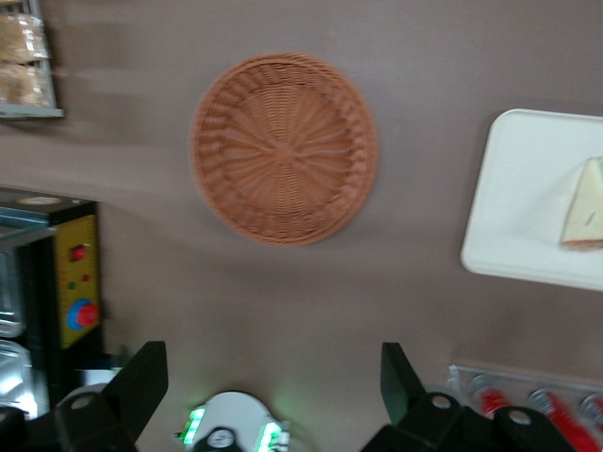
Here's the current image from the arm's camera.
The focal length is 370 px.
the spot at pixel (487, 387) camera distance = 25.3 inches
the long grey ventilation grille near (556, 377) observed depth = not found
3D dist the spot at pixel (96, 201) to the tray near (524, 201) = 29.6 inches
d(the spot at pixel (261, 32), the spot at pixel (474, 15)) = 12.5 inches
